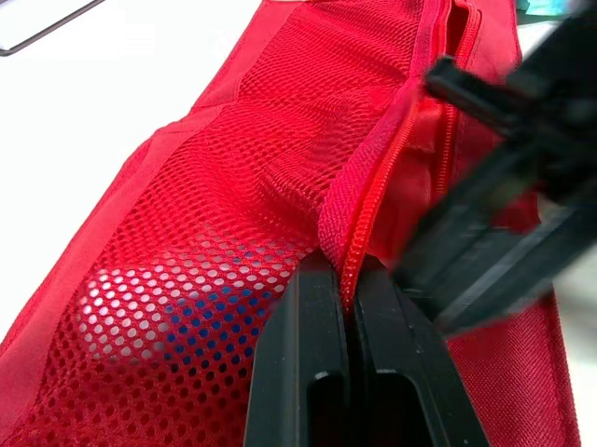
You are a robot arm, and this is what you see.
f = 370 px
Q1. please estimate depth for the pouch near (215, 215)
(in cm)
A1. 12.1 centimetres

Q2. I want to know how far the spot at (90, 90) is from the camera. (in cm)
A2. 33.7 centimetres

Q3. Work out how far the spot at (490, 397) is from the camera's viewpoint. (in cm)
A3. 11.5 centimetres

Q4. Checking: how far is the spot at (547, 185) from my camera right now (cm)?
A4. 10.3 centimetres

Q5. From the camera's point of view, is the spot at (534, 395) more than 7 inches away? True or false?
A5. false

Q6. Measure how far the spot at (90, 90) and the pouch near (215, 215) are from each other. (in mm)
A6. 298 millimetres

